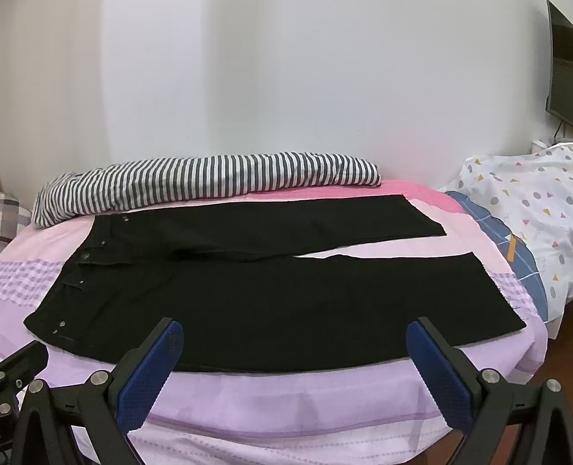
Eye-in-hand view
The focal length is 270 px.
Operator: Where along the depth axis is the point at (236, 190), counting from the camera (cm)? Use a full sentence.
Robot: Along the camera's viewing axis, the point at (236, 190) is 62.3cm out.
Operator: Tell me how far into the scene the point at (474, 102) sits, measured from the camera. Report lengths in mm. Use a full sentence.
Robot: Measured from the camera, the point at (474, 102) is 687mm away.
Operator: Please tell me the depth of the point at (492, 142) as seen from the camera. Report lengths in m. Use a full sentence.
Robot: The estimated depth of the point at (492, 142) from the camera is 0.767m.
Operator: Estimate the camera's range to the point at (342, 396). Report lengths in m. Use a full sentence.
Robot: The distance between the lens and the point at (342, 396) is 0.228m.
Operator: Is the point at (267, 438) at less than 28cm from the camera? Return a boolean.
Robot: True
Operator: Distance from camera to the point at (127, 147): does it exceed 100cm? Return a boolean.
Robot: False
